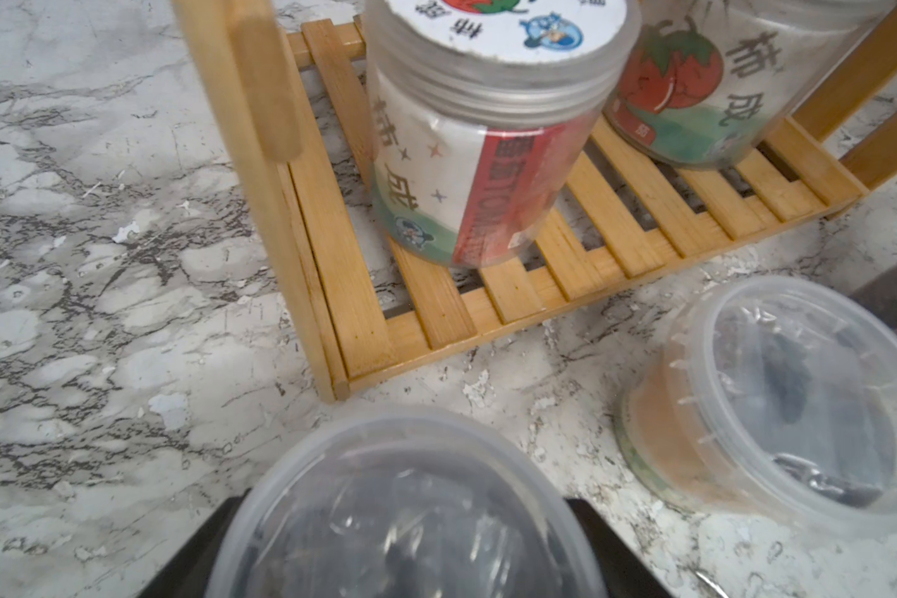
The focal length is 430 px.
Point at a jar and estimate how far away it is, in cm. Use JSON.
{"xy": [502, 23], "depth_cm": 11.8}
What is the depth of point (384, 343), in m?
0.165
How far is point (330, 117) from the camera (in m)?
0.250
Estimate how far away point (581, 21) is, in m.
0.120
